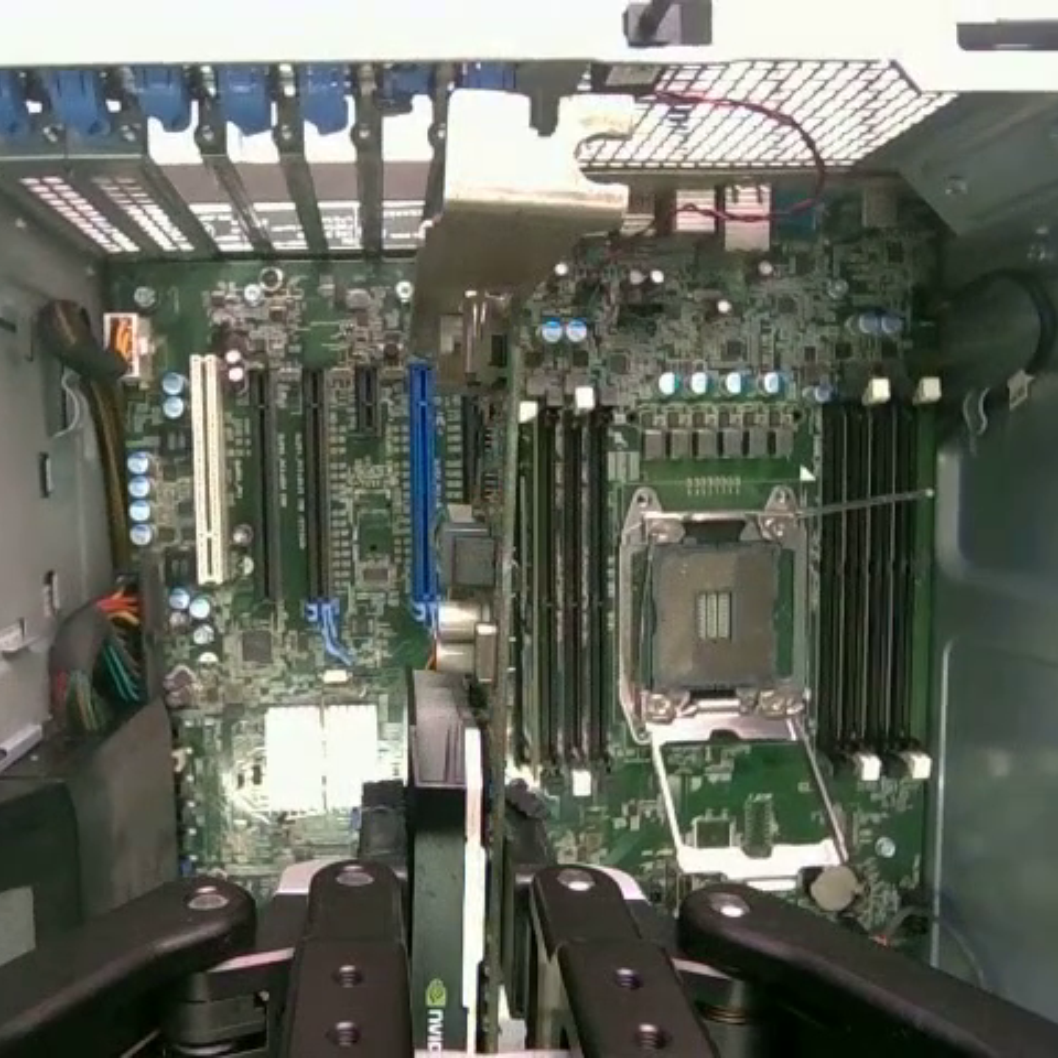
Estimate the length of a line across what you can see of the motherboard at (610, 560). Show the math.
Physical size ≈ 30.7 cm
Edges: (159, 560), (929, 560)
Apparent size = 929 - 159 = 770 px
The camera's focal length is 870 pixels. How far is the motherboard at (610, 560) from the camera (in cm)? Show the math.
Depth = focal length * physical size / apparent size = 870 * 30.7 / 770 = 34.7 cm
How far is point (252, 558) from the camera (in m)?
0.339
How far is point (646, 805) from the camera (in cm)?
35.1
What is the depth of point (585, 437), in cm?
33.8
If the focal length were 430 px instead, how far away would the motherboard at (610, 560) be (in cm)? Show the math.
Depth = focal length * physical size / apparent size = 430 * 30.7 / 770 = 17.1 cm
